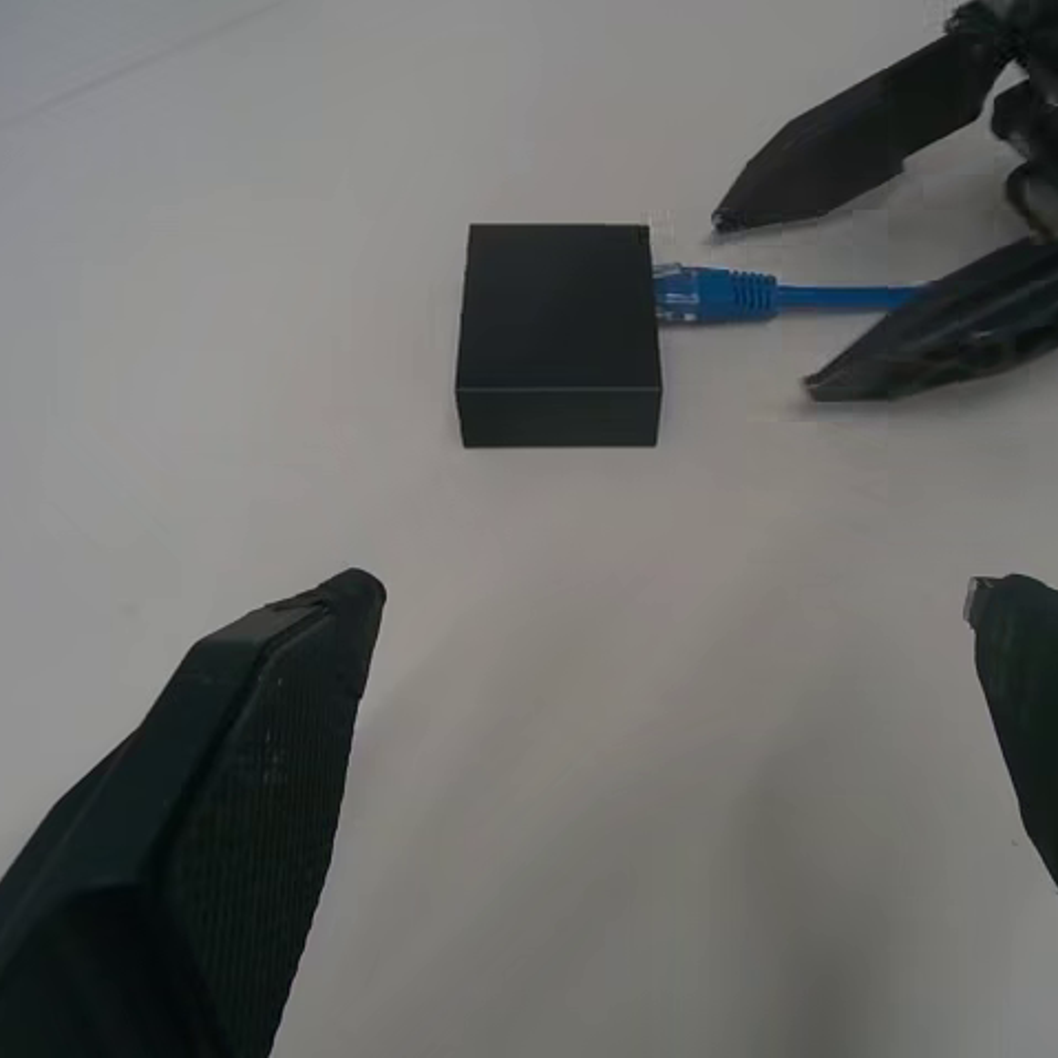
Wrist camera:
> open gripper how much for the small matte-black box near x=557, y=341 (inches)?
About 1.7 in
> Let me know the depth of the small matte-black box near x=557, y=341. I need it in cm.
About 19.2 cm
